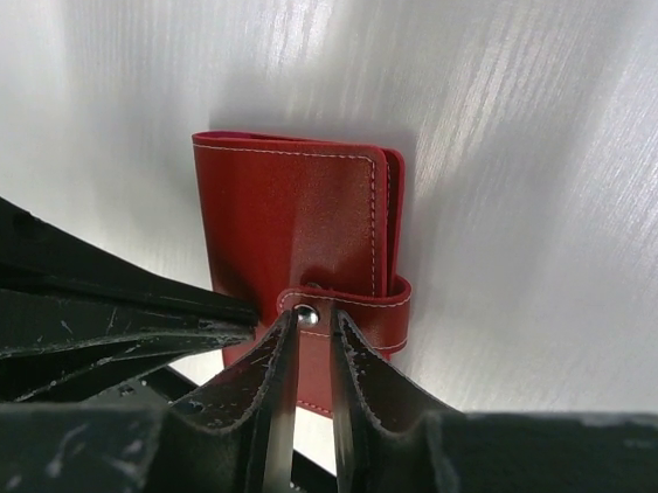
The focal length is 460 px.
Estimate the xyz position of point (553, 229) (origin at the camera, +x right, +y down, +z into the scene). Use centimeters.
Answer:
(6.2, -0.5, 12.7)

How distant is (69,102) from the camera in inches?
8.26

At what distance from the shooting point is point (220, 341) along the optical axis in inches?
6.49

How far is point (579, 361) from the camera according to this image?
0.135 metres

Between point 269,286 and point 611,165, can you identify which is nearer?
point 611,165

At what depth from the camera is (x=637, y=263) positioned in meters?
0.119

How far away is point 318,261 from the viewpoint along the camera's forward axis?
0.491 feet

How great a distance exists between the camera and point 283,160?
5.61 inches

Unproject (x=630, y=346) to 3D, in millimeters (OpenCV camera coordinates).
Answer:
(84, 28, 127)

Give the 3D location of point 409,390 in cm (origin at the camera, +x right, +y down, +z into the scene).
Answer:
(1.5, 2.6, 8.3)

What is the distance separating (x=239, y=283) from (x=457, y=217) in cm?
8.4

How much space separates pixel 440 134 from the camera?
0.439 feet

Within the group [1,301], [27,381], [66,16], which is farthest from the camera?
[66,16]

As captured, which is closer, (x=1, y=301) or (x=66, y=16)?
(x=1, y=301)

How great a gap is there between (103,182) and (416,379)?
16.9 centimetres

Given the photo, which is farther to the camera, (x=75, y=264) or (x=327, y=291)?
(x=327, y=291)

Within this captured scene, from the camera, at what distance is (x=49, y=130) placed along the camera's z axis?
224 millimetres

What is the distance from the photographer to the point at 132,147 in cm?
19.9

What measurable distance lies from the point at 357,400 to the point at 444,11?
103 mm

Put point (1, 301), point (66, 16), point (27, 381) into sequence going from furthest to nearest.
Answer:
point (66, 16), point (27, 381), point (1, 301)

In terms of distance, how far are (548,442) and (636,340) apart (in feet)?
0.384

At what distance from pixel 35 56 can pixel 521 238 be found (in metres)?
0.224

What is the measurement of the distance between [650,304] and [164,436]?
13.2 centimetres
